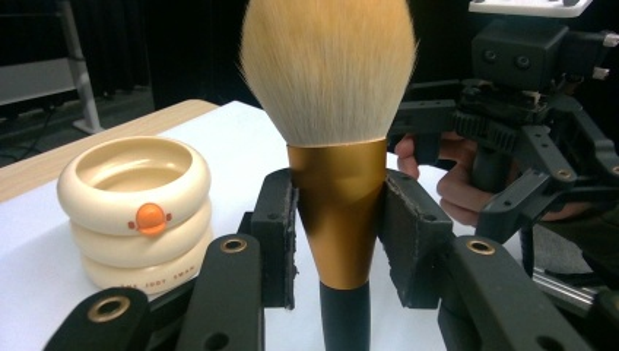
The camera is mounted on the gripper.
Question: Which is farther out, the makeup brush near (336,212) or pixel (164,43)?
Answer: Pixel (164,43).

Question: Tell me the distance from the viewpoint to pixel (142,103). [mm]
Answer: 2076 mm.

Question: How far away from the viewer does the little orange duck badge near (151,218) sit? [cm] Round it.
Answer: 21 cm.

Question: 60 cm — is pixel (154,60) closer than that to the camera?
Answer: No.

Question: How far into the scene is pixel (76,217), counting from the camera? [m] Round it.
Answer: 0.21 m.

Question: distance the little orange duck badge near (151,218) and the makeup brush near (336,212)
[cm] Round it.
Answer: 17 cm.

